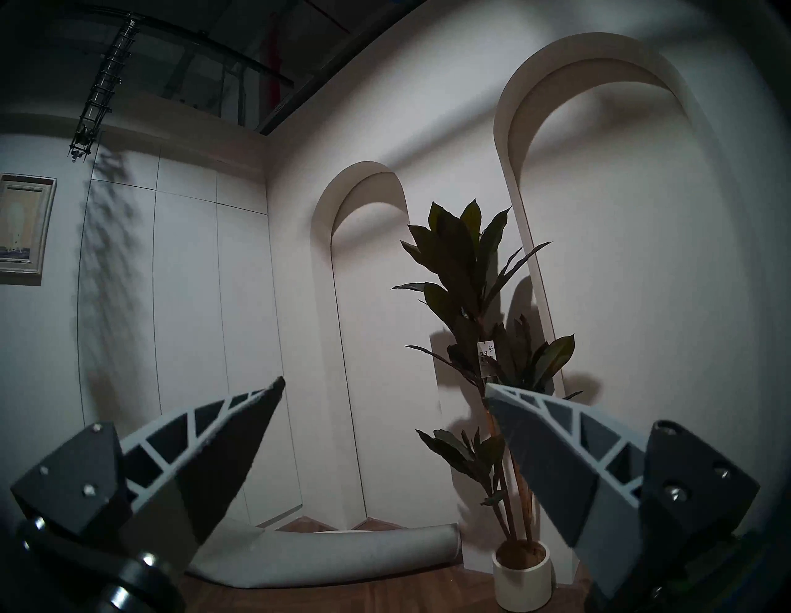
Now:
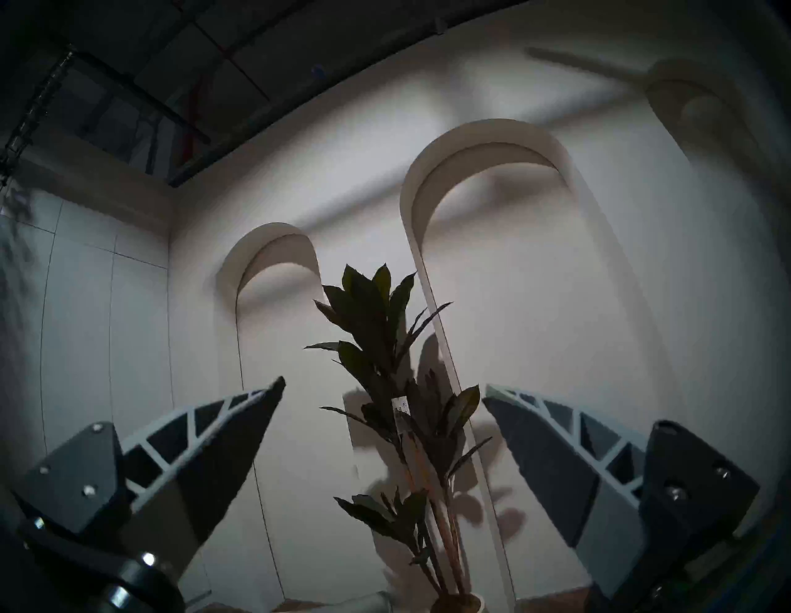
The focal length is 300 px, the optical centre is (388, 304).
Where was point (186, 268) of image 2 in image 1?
[283, 213]
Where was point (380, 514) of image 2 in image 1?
[458, 451]
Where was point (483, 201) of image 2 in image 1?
[588, 125]
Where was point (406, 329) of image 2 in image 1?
[497, 270]
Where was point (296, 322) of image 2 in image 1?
[387, 261]
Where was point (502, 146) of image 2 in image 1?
[609, 62]
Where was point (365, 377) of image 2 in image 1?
[451, 319]
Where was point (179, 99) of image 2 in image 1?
[260, 47]
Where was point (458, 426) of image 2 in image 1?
[547, 376]
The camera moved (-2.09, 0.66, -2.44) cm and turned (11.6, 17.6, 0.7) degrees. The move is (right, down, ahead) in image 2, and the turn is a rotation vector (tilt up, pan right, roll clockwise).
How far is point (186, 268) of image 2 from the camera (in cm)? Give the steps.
Same point in image 1: (283, 213)
Lens distortion: too large to triangulate
Depth by eye ≈ 199.6 cm
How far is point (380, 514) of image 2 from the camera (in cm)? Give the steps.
Same point in image 1: (458, 451)
Lens distortion: too large to triangulate
Depth by eye ≈ 95.3 cm
